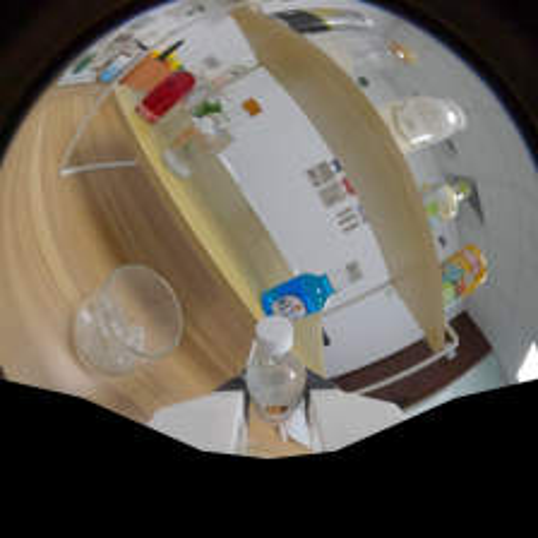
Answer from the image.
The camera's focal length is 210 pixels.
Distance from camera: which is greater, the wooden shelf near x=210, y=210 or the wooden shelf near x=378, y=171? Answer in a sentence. Between the wooden shelf near x=210, y=210 and the wooden shelf near x=378, y=171, the object deeper in the scene is the wooden shelf near x=210, y=210.
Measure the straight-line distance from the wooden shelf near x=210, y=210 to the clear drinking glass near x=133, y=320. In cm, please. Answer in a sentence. The wooden shelf near x=210, y=210 and the clear drinking glass near x=133, y=320 are 13.2 cm apart.
